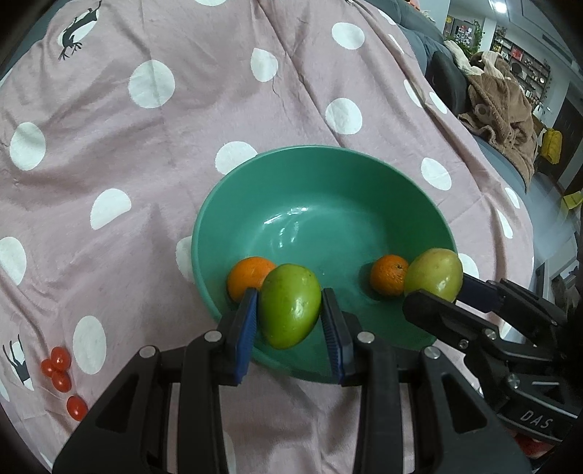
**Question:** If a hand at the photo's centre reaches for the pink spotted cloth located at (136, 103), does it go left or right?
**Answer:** Left

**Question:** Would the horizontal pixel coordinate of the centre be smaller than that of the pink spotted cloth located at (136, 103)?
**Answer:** No

